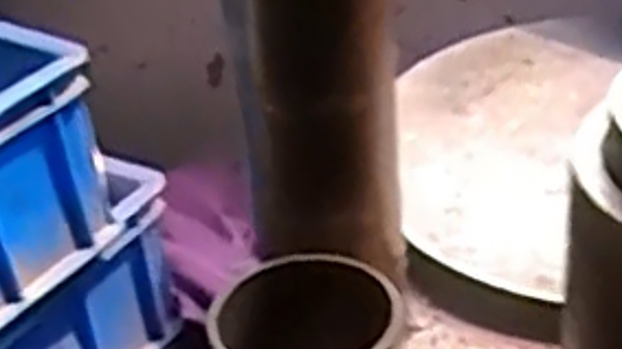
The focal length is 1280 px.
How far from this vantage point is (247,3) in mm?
474

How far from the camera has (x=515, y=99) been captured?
0.696 m

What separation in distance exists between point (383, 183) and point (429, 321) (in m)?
0.087

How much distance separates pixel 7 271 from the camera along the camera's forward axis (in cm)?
83.6

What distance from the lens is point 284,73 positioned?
48.9 cm

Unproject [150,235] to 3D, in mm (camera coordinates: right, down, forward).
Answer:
(-123, 47, 990)

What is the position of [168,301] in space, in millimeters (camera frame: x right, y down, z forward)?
(-116, 103, 1043)

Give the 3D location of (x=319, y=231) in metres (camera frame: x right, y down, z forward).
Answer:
(0.004, 0.023, 0.510)

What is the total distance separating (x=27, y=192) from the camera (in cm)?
83.6

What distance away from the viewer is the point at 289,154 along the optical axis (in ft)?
1.647

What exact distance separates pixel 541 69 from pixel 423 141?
3.98 inches

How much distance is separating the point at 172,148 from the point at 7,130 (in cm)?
64.3

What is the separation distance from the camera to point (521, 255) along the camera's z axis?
59.5 cm

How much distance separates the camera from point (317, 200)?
508 millimetres

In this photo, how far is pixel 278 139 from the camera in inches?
19.54
